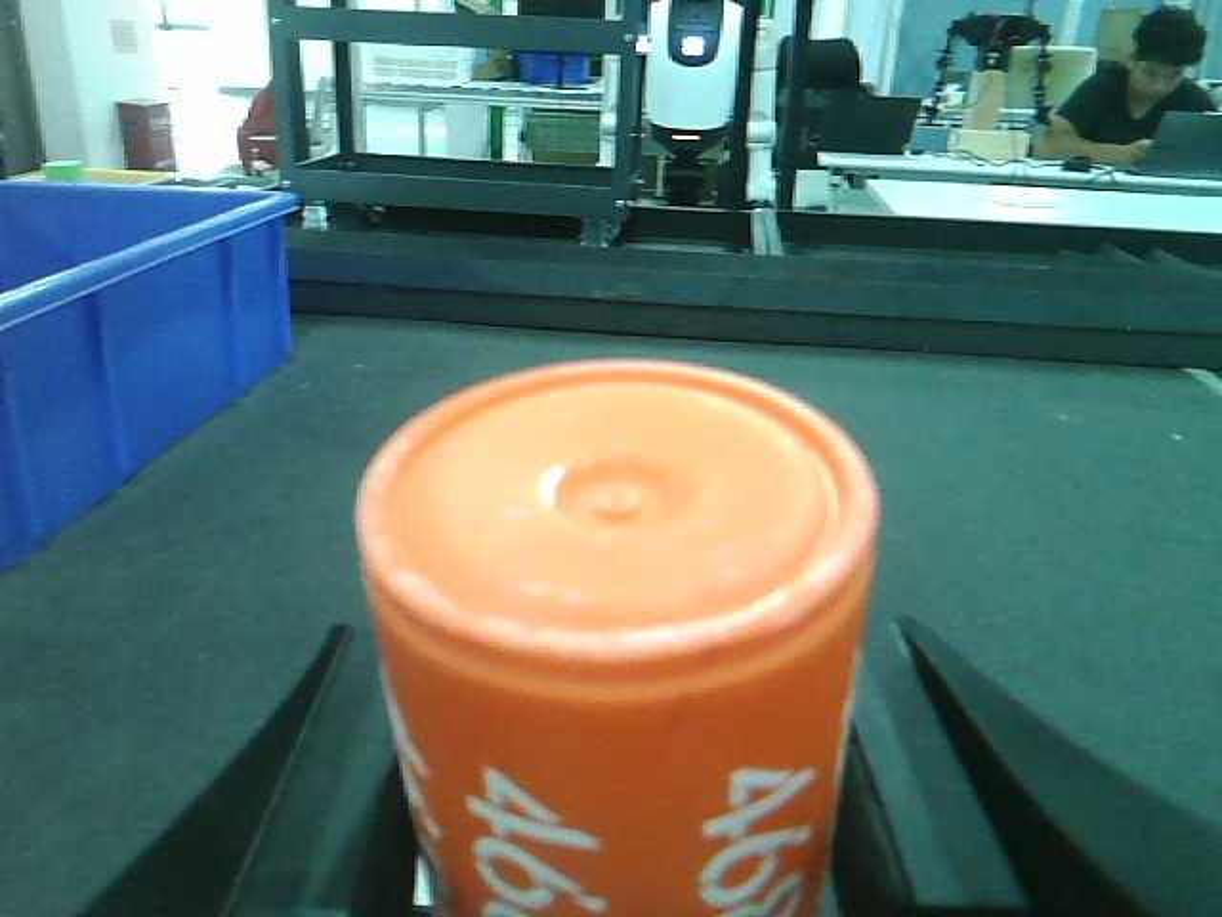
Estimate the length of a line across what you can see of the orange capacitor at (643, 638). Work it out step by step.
Actual size ≈ 4.2 cm
Opposite edges: (377, 638), (862, 638)
Apparent size = 862 - 377 = 485 px
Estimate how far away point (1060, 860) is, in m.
0.069
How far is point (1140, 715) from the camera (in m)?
0.525
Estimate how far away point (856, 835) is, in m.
0.086
